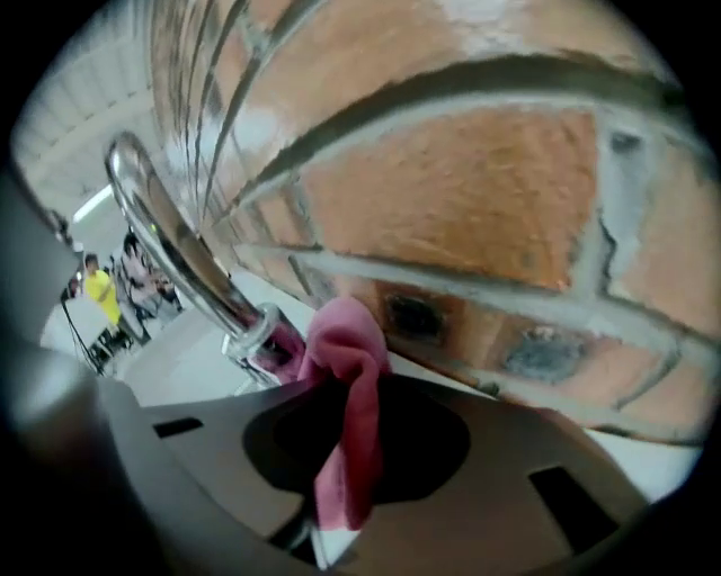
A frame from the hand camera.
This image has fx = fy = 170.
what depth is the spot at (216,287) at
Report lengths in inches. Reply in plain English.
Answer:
Roughly 2.6 inches from the viewpoint.
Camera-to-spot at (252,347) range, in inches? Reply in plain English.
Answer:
Close to 3.1 inches.
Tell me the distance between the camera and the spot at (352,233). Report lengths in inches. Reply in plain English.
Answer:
3.0 inches, roughly.
